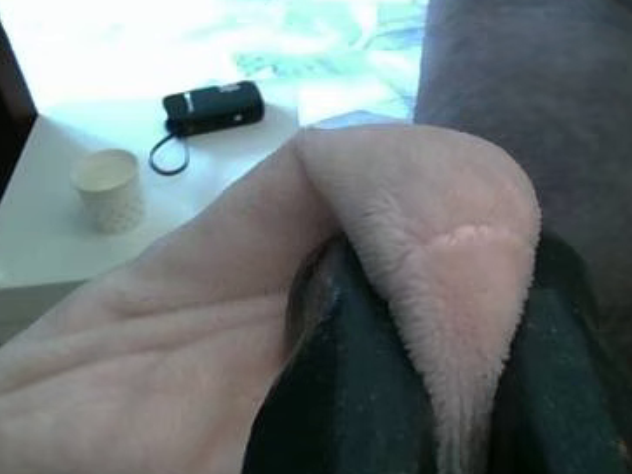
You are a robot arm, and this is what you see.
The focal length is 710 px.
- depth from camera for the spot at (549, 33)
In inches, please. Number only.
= 21.1
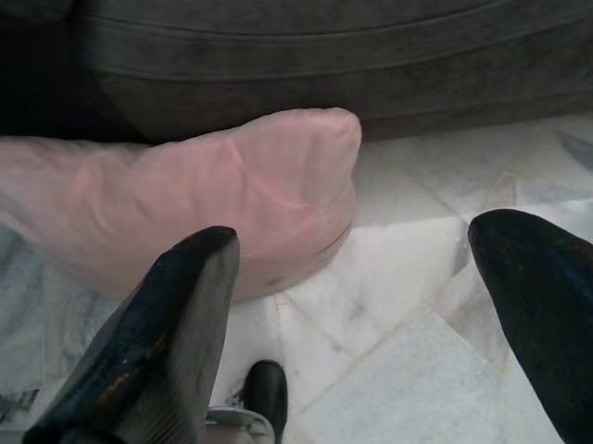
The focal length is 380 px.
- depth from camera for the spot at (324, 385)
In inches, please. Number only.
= 24.5
